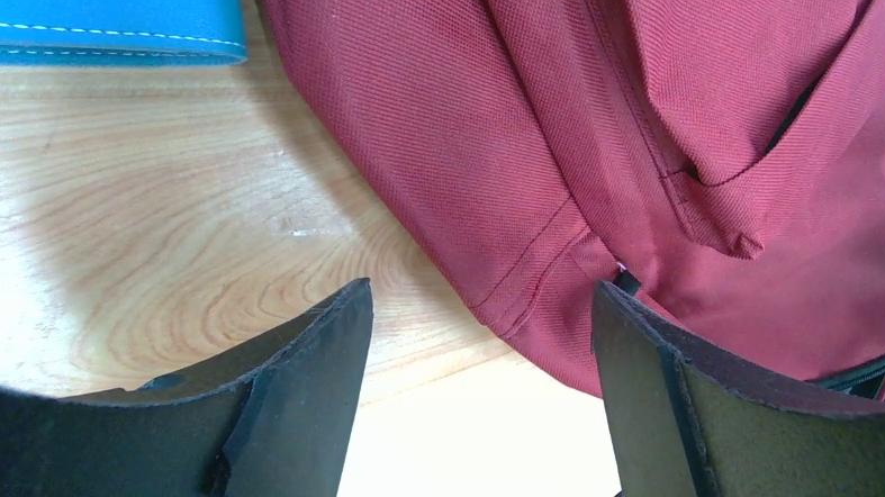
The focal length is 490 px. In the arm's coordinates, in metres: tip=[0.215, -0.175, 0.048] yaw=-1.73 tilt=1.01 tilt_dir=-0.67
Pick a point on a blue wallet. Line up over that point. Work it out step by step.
Blue wallet: at (93, 10)
Going straight down, the gripper lands at: (444, 279)
Offset right in the image: about -0.092 m
Offset up in the image: about 0.067 m
Image right, in the arm's axes = (cos(yaw), sin(yaw)) = (cos(-1.73), sin(-1.73)) = (-0.159, -0.987)
Image up, in the arm's axes = (-sin(yaw), cos(yaw)) = (0.987, -0.159)
Move = offset right * image right + offset up * image up = -0.092 * (-0.159, -0.987) + 0.067 * (0.987, -0.159) = (0.081, 0.080) m
Target = tip + move = (0.215, -0.175) + (0.081, 0.080) = (0.296, -0.095) m
Distance to move = sqrt(0.081^2 + 0.080^2) = 0.114 m
Lined up already (within 0.02 m)? 0.114 >= 0.02, so no
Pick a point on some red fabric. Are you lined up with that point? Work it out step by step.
Red fabric: at (551, 97)
Going straight down, the gripper lands at: (444, 279)
Offset right in the image: about 0.025 m
Offset up in the image: about 0.061 m
Image right, in the arm's axes = (cos(yaw), sin(yaw)) = (cos(-1.73), sin(-1.73)) = (-0.159, -0.987)
Image up, in the arm's axes = (-sin(yaw), cos(yaw)) = (0.987, -0.159)
Move = offset right * image right + offset up * image up = 0.025 * (-0.159, -0.987) + 0.061 * (0.987, -0.159) = (0.056, -0.034) m
Target = tip + move = (0.215, -0.175) + (0.056, -0.034) = (0.271, -0.209) m
Distance to move = sqrt(0.056^2 + (-0.034)^2) = 0.066 m
Lined up (within 0.02 m)? 0.066 >= 0.02, so no
